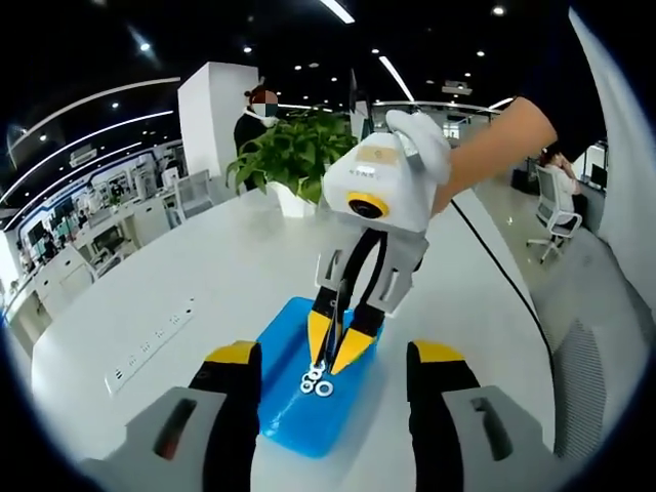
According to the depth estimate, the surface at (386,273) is 159 mm from the camera.
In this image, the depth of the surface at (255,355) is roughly 89 mm.
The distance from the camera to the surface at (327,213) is 685 mm.
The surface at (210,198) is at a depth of 2194 mm.
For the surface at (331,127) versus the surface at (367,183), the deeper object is the surface at (331,127).
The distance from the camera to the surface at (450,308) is 285 mm.
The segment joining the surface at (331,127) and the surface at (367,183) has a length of 535 mm.
